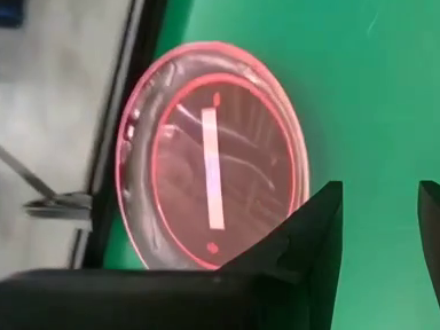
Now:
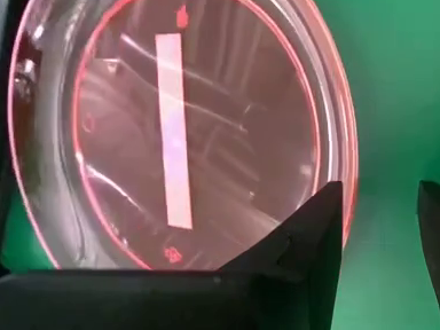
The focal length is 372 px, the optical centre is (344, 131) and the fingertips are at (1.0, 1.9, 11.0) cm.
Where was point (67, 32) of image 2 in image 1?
[151, 111]
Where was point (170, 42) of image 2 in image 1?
[210, 113]
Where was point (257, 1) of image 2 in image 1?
[252, 90]
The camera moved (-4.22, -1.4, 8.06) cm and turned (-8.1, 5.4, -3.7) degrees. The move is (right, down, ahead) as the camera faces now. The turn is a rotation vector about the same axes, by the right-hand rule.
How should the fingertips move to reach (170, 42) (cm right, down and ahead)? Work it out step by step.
Same point in image 1: (210, 113)
Lens distortion: small
With the camera's turn undone = (210, 113) rotated by (8.1, -5.4, 3.7) degrees = (169, 47)
Shift in y = 47 - 42 = 5 px, too small to triangulate
Estimated depth ≈ 14.1 cm
Right of the camera = (x - centre x) · depth / focal length = (170 - 344) · 14.1 / 372 = -6.6 cm
Down from the camera = (y - centre y) · depth / focal length = (42 - 131) · 14.1 / 372 = -3.4 cm
Offset = (right, down, depth) - fingertips = (-6.6, -3.4, 14.1) - (1.0, 1.9, 11.0) = (-7.6, -5.3, 3.1) cm
Is that point where the fingertips would close? no
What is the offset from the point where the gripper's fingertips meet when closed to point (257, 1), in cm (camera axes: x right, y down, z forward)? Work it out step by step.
Same point in image 1: (252, 90)
Lens distortion: small
With the camera's turn undone = (252, 90) rotated by (8.1, -5.4, 3.7) degrees = (215, 26)
Shift in x = 215 - 257 = -42 px
Pixels from centre = 215 - 344 = -129 px
Depth = (focal length · move right - pixels from centre · move ahead) / shift = (372 · (-4.22) - (-129) · 8.06) / (-42) = (-1569.84 - (-1039.74)) / (-42) = -530.1 / (-42) = 12.6 cm
Right of the camera = (x - centre x) · depth / focal length = (257 - 344) · 12.6 / 372 = -2.9 cm
Down from the camera = (y - centre y) · depth / focal length = (1 - 131) · 12.6 / 372 = -4.4 cm
Offset = (right, down, depth) - fingertips = (-2.9, -4.4, 12.6) - (1.0, 1.9, 11.0) = (-3.9, -6.3, 1.6) cm
Is that point where the fingertips would close? no
